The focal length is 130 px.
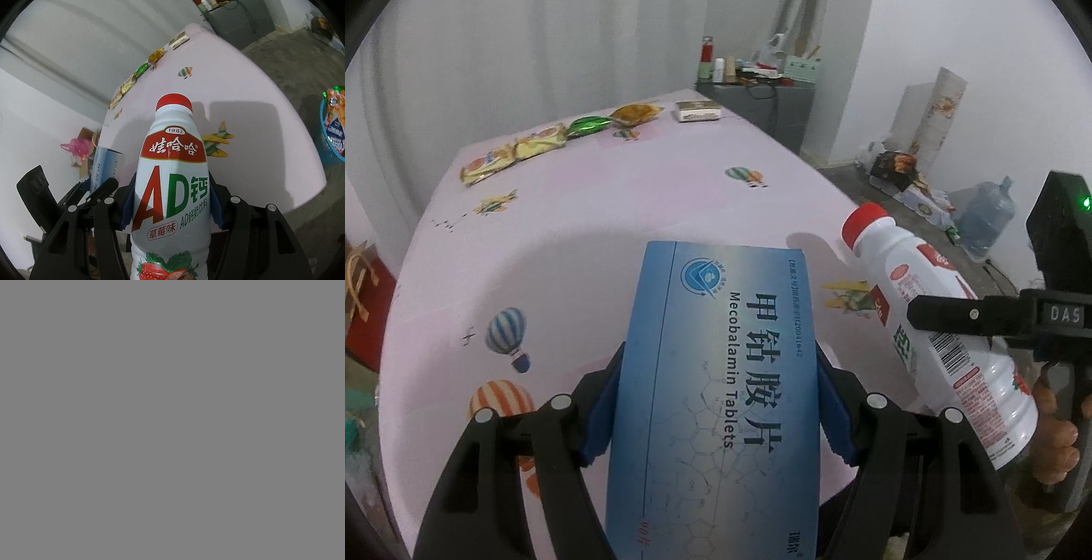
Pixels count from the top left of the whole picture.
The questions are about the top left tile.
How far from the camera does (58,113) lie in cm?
103.5

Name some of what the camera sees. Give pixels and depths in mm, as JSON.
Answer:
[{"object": "milk bottle", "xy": [170, 194], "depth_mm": 79}]

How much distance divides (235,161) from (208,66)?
0.660ft

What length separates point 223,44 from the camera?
231 millimetres

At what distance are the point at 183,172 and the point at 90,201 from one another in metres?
0.133

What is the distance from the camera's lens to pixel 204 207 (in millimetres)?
83

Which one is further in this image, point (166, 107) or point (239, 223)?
point (166, 107)

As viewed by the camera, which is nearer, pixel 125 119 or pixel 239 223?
pixel 239 223

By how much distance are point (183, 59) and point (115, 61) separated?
3.129 feet

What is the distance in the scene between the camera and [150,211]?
3.02 inches

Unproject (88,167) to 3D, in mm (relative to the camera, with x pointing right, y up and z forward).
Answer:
(-822, -248, 1125)

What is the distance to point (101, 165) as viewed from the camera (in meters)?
0.169

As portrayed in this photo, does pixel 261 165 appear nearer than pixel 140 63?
Yes

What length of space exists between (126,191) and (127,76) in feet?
4.123

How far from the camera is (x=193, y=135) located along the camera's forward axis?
0.105 meters

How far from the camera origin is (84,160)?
120.9cm

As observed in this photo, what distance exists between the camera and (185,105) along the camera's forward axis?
0.418 feet

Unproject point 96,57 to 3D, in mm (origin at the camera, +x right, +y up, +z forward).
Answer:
(-660, 756, 866)
